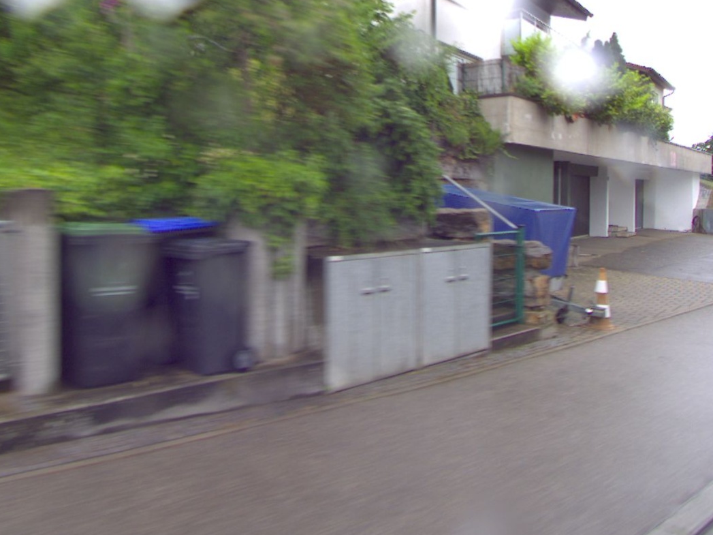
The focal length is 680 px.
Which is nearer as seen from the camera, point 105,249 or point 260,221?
point 105,249

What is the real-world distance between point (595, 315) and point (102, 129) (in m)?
6.55

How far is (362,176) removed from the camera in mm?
6259

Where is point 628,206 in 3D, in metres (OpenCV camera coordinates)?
(10.45, -2.33, 26.97)

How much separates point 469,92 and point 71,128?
854 centimetres

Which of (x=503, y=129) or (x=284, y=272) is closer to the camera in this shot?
(x=284, y=272)

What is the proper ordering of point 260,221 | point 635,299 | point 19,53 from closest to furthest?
1. point 260,221
2. point 19,53
3. point 635,299

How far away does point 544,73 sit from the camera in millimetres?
13514

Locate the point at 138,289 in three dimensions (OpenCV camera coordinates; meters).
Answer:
(-1.46, 0.14, 4.44)

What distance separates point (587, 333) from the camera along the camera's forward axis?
326 inches

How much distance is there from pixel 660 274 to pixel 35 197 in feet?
43.6

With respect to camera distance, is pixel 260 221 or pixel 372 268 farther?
pixel 372 268

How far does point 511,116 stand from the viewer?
12711 mm

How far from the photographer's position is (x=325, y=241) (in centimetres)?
602

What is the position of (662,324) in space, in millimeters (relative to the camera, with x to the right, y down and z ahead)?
(3934, 688, 9155)

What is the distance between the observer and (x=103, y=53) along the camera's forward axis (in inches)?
205

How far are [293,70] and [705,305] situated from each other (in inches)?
321

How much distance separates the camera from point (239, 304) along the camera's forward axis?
476 cm

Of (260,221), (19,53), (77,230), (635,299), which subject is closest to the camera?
(77,230)

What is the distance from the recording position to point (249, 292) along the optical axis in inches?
199

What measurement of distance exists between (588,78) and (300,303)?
1050cm

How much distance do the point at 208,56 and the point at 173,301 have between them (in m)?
1.93

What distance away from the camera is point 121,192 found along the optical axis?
5084 mm
